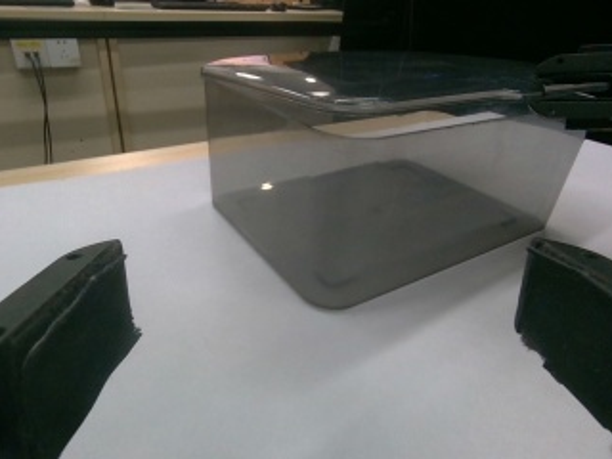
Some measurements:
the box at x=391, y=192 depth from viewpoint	204 mm
